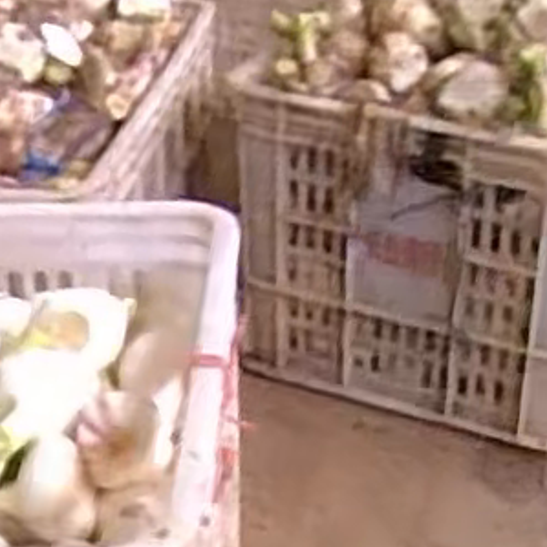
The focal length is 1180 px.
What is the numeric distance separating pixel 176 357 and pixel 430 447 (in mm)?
325

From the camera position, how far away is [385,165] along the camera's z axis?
3.163 ft

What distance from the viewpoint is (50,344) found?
0.695 metres

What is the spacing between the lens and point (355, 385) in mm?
1098

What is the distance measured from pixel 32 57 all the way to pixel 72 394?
1.266 feet

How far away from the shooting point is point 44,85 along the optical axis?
0.982 m

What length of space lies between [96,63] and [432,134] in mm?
287

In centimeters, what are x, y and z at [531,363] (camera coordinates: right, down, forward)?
(21.7, 7.5, 98.3)

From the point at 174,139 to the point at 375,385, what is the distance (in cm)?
29.9

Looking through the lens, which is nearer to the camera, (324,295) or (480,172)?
(480,172)

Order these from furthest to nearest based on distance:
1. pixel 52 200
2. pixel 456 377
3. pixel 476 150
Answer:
pixel 456 377, pixel 476 150, pixel 52 200

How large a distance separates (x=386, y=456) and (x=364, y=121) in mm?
295

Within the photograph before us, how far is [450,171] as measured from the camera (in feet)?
3.069

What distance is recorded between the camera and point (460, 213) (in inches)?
37.55

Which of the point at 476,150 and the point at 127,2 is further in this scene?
the point at 127,2

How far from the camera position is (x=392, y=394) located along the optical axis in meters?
1.079

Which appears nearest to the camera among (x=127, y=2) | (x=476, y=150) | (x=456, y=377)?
(x=476, y=150)

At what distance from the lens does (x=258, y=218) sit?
1069 millimetres

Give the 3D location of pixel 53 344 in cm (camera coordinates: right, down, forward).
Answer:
(-12.7, 4.1, 69.5)

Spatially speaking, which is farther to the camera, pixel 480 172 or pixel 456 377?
pixel 456 377

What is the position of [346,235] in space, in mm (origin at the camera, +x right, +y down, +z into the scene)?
(64, -33, 1027)

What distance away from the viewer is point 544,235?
923 mm

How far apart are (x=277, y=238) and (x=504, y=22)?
27.6 centimetres
